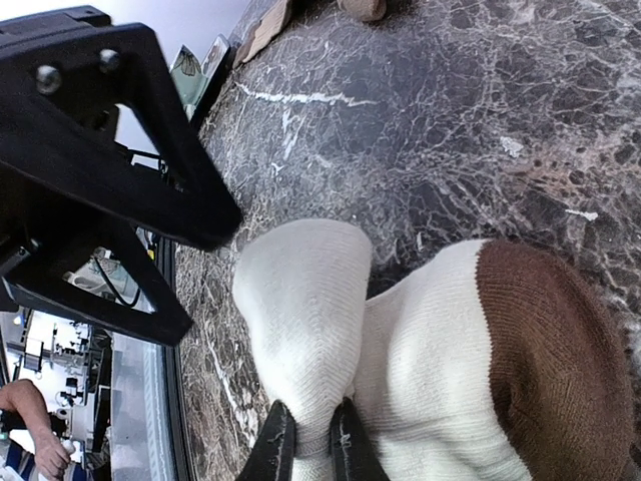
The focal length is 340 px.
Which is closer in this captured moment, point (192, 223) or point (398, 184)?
point (192, 223)

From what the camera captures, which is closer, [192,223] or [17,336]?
[192,223]

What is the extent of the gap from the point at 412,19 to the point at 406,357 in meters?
0.14

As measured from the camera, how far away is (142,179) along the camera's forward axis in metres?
0.07

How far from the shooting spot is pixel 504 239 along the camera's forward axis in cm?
7.9

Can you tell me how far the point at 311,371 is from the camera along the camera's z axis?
0.08 m

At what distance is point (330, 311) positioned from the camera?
3.17 inches

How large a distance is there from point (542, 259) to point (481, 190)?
0.03 meters

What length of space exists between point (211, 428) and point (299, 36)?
28.8cm

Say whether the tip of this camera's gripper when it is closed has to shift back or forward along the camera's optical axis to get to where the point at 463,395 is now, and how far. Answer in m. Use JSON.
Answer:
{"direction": "back", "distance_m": 0.026}

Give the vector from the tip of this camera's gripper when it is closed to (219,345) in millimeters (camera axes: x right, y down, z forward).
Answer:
(-58, 13, 110)

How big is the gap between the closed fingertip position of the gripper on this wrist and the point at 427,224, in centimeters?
6.8

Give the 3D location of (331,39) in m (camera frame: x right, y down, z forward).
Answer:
(0.013, -0.128, 0.192)

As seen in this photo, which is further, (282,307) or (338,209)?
(338,209)

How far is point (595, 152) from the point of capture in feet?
0.20

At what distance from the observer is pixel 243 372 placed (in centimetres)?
17.1

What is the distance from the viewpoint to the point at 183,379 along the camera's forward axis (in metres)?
0.25

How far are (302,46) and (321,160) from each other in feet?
0.41

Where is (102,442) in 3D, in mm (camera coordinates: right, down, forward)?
(-580, 559, 720)

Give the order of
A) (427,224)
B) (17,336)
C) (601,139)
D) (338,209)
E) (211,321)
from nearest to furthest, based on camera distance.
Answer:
(601,139), (427,224), (338,209), (211,321), (17,336)

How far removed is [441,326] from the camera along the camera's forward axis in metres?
0.08

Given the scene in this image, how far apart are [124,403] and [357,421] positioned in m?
0.53

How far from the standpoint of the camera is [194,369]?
232mm

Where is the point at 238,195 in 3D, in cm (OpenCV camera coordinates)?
(-5.2, -3.2, 24.1)

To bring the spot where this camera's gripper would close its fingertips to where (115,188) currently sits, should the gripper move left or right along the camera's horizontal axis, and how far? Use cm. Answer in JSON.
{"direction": "left", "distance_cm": 4.4}

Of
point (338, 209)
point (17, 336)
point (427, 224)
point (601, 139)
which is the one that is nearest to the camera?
point (601, 139)

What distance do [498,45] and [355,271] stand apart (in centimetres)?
9.0
